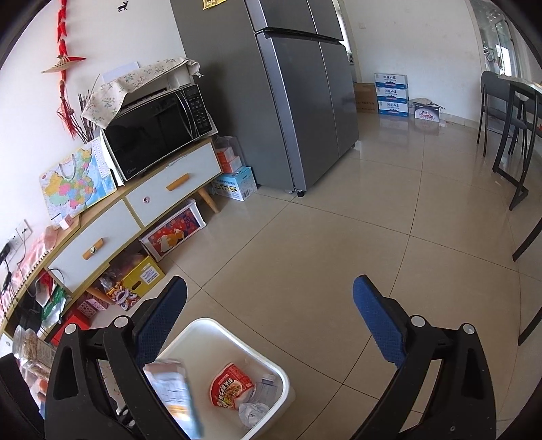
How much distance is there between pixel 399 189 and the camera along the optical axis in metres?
0.921

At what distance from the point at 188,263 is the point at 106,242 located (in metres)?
0.391

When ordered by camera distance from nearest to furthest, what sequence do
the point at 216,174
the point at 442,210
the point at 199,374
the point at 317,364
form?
the point at 199,374 → the point at 317,364 → the point at 442,210 → the point at 216,174

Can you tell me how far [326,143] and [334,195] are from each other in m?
0.297

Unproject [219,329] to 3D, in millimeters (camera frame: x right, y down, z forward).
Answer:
(-96, 200, 339)

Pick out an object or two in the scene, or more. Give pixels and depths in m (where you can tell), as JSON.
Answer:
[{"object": "crushed clear bottle", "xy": [261, 389]}, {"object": "bin", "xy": [215, 326], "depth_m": 0.338}, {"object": "red snack wrapper", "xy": [230, 384], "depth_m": 0.391}]

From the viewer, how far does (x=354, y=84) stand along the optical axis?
2.108 metres

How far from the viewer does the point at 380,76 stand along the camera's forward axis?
1.823 m

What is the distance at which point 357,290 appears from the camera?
0.103 meters

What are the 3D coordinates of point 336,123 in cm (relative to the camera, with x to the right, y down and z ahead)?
(39.2, -58.3, 110.8)

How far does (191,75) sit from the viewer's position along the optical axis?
0.748 meters

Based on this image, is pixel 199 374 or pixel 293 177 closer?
pixel 199 374

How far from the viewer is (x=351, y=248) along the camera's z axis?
2.409 ft

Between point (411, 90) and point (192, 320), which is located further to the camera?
point (411, 90)

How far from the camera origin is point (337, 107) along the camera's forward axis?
107.3cm

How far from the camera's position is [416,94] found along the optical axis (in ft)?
5.939

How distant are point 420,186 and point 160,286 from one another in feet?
4.490

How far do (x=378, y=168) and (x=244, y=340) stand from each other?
3.749 feet
